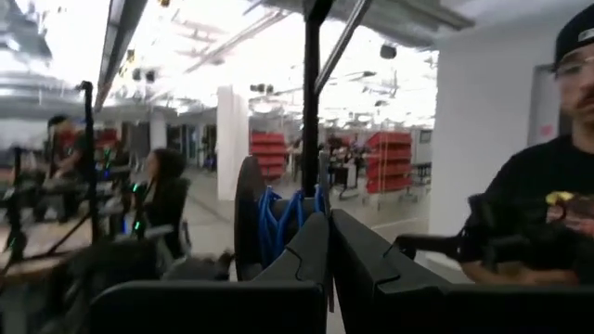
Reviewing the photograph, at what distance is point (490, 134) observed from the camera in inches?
120.16

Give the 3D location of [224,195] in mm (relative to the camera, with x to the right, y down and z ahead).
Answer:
(-1364, 472, 5494)

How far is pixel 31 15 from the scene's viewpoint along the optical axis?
321.6 cm

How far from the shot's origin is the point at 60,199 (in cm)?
256.8

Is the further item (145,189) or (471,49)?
(471,49)

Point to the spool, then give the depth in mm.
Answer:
(270,227), 125 mm

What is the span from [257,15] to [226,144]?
2.411 m

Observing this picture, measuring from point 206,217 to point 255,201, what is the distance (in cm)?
518.3

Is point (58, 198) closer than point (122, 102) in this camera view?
Yes

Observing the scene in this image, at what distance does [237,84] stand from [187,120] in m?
1.120

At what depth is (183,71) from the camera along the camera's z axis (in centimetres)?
524.4

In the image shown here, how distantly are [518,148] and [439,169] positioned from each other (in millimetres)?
829

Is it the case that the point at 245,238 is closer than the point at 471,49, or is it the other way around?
the point at 245,238

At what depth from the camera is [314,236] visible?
8.0cm

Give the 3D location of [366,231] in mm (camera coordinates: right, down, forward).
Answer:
(19, 17, 83)

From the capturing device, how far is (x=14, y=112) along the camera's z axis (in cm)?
419.8

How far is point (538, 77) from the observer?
2692 mm

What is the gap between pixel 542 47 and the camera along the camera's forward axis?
2642 millimetres
